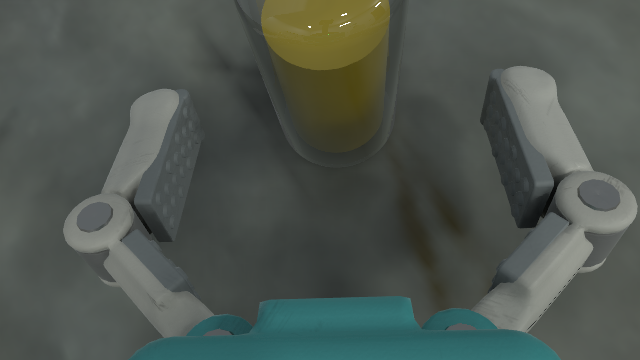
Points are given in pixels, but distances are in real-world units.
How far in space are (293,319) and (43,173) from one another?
13.4cm

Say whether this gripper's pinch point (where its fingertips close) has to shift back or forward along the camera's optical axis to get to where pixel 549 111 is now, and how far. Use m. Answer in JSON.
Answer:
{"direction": "back", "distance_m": 0.019}

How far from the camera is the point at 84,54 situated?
7.00 inches

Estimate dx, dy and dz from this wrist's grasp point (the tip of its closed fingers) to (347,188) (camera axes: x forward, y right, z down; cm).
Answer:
(3.3, 0.4, 2.2)

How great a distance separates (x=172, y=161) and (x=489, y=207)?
0.09m

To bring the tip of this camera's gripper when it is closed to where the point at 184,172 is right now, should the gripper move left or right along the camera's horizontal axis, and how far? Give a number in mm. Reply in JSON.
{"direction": "left", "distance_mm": 35}

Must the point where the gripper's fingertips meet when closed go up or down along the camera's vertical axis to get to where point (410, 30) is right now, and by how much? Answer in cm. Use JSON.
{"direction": "up", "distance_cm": 3.3}

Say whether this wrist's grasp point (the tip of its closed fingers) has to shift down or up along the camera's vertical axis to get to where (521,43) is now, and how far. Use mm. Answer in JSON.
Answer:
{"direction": "up", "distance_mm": 27}

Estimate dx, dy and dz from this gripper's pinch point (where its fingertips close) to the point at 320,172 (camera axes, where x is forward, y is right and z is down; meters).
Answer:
(0.036, -0.004, 0.017)

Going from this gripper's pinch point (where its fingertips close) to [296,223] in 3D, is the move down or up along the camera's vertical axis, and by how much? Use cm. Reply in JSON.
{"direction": "down", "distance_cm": 3.2}

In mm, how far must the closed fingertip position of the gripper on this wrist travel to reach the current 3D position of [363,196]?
41

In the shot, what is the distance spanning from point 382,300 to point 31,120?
6.12 inches

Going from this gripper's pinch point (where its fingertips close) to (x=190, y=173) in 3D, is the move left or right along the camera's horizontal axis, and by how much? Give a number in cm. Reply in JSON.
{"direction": "left", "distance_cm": 3.5}

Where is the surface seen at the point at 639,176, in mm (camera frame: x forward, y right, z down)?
(145, 95, -1)

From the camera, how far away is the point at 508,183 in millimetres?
101

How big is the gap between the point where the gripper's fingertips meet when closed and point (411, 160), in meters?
0.04

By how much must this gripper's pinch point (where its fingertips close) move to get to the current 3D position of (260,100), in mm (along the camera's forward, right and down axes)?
(46, -24, -8)

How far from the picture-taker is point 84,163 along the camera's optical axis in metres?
0.16

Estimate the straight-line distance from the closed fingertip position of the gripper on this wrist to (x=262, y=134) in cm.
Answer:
4.8

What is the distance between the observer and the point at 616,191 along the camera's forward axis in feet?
0.28
